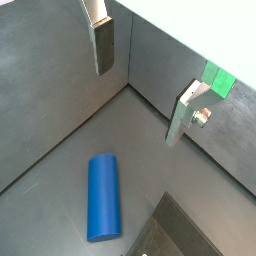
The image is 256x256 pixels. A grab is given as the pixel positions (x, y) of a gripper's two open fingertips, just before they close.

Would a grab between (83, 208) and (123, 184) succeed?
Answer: Yes

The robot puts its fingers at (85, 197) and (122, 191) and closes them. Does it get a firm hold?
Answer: Yes

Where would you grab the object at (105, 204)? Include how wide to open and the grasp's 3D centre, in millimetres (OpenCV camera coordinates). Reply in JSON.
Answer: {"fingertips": [[82, 200], [125, 195]], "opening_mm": 74, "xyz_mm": [-36, 90, 271]}

